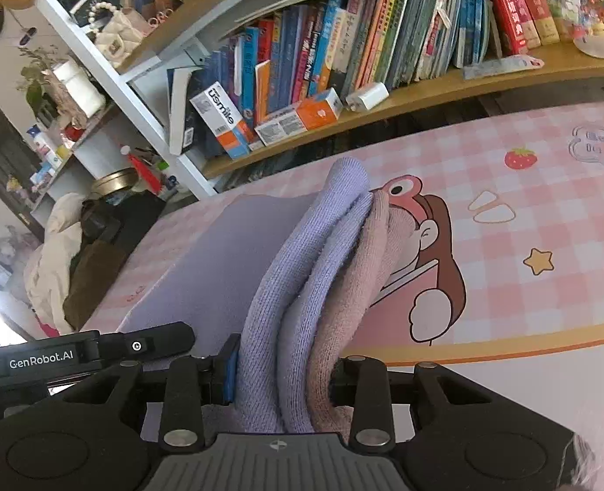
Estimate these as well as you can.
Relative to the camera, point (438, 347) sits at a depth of 0.20 m.
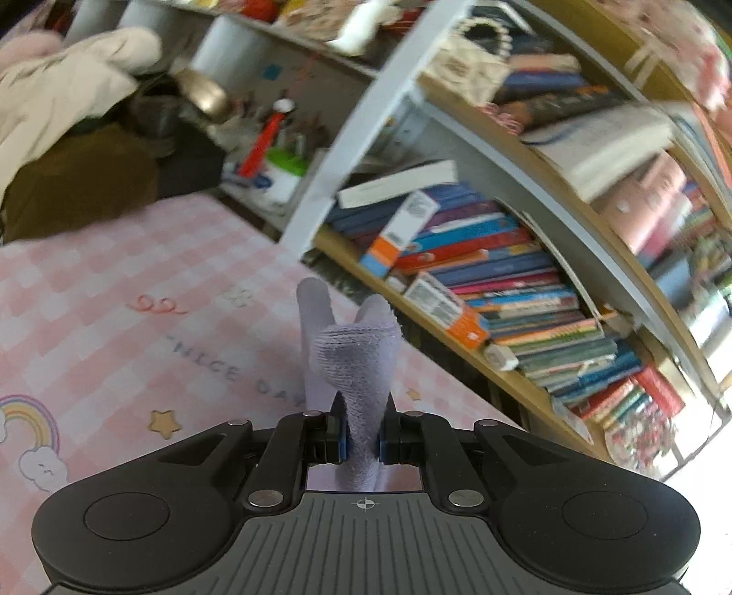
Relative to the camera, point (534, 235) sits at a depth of 0.49 m.
